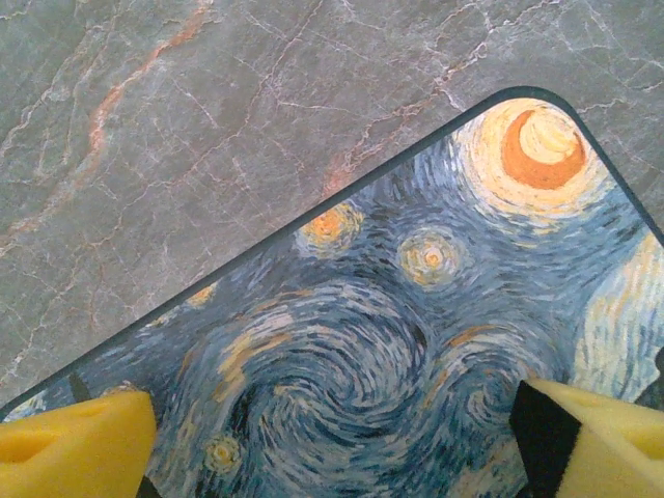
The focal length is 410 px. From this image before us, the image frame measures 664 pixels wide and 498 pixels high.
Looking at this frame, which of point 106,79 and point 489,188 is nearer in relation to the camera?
point 489,188

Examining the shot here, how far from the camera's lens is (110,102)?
7.34 inches

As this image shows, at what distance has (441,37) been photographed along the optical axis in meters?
0.177

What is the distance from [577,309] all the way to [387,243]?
0.047 m

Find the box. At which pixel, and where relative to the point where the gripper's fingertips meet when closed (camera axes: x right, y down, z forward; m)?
[415, 312], offset (0.020, -0.020, 0.004)

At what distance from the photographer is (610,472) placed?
0.063 metres

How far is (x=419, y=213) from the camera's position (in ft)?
0.325

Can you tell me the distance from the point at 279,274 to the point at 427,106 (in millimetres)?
116

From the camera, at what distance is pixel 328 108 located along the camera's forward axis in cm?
17.9

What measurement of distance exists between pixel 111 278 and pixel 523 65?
0.203m

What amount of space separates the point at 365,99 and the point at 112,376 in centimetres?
14.3

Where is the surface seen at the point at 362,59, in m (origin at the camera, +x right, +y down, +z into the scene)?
(0.016, -0.084, 0.179)

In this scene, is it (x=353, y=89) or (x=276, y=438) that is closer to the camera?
(x=276, y=438)

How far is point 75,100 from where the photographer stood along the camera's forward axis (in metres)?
0.188

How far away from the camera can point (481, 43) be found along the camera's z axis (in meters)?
0.176

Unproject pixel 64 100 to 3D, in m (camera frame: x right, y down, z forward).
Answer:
(-0.122, -0.070, 0.188)

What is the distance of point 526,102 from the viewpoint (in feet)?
0.324
